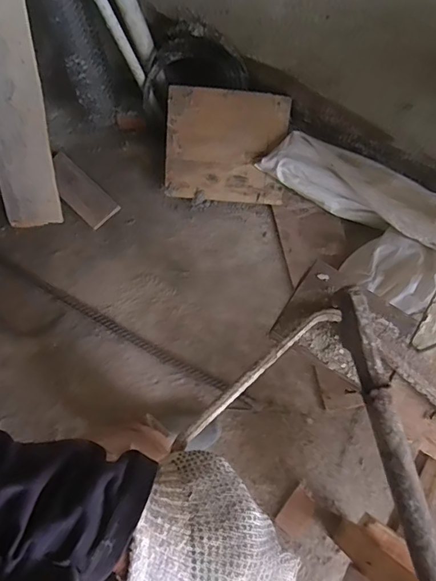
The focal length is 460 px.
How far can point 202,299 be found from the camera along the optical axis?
1413mm

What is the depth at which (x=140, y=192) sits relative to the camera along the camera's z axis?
1.483 metres

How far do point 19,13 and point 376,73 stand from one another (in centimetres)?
88.0

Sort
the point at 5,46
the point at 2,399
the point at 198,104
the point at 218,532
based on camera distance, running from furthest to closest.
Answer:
the point at 198,104, the point at 2,399, the point at 5,46, the point at 218,532

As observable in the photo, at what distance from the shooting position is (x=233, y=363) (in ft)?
4.416

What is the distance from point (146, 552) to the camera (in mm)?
280

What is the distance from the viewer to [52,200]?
1.410 meters

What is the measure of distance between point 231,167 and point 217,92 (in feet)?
0.757

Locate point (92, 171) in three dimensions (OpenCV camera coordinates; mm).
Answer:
(-414, -393, 1507)

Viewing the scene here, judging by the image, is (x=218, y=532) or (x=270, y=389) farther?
(x=270, y=389)

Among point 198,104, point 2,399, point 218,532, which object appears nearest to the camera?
point 218,532

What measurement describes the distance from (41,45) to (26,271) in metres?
0.687

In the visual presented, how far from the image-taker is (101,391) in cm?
129.6

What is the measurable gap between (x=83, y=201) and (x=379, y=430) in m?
1.339

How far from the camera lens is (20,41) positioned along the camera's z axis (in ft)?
3.634

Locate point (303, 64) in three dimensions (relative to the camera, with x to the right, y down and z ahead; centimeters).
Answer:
(23.7, -62.3, 125.9)

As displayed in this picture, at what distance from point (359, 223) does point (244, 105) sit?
1.660ft

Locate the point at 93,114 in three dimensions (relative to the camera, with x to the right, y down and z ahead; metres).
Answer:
(-0.397, -0.563, 1.458)

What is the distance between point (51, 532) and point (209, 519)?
0.097m

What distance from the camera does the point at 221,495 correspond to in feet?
1.017

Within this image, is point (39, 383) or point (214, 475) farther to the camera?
point (39, 383)

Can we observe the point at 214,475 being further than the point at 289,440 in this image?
No

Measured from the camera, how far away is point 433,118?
1.167 m
